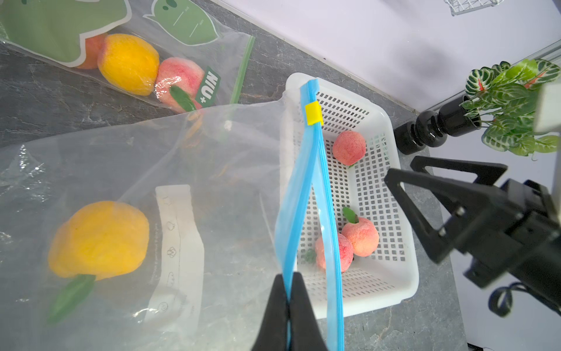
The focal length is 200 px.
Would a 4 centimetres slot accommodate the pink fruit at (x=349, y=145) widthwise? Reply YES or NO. NO
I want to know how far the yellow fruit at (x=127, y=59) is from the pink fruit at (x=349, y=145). 38.7 centimetres
